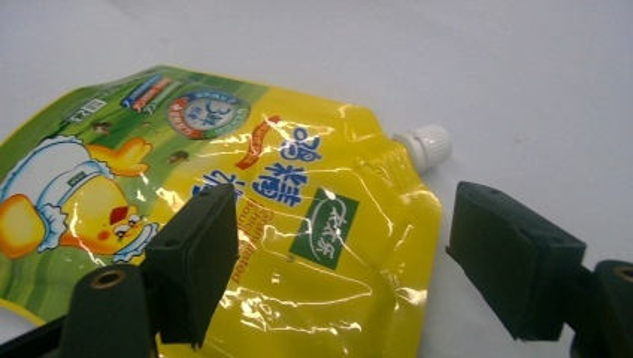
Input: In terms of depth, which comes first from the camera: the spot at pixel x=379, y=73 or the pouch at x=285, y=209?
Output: the pouch at x=285, y=209
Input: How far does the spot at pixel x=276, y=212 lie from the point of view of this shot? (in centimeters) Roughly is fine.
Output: 13 cm
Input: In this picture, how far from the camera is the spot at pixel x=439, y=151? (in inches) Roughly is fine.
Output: 6 in
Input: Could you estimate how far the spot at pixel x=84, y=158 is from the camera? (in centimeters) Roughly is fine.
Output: 14 cm
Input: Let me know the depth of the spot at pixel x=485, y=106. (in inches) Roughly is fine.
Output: 8 in
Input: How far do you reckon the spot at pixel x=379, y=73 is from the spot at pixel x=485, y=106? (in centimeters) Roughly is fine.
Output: 7 cm
